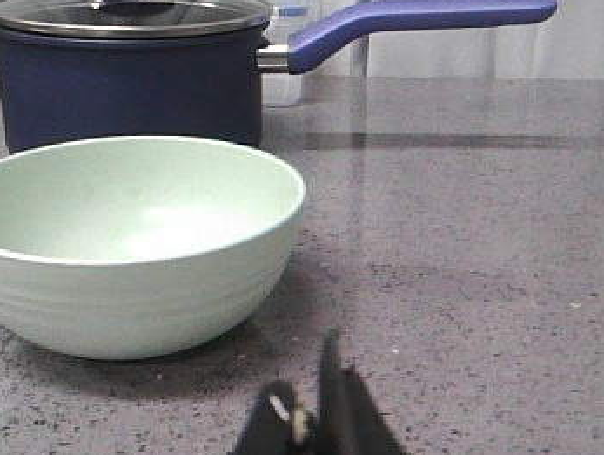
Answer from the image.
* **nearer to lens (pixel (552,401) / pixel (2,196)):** pixel (552,401)
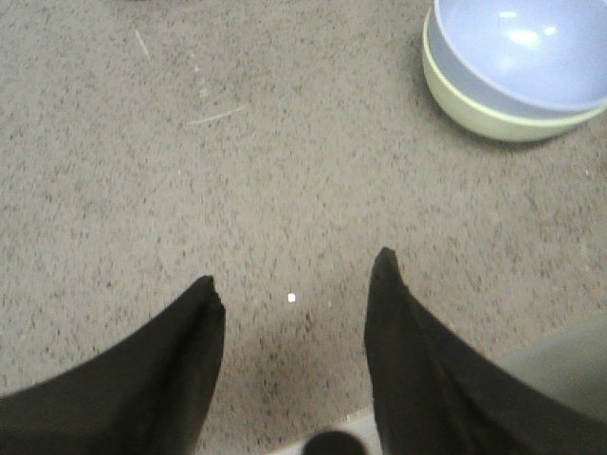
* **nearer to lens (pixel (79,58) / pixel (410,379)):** pixel (410,379)
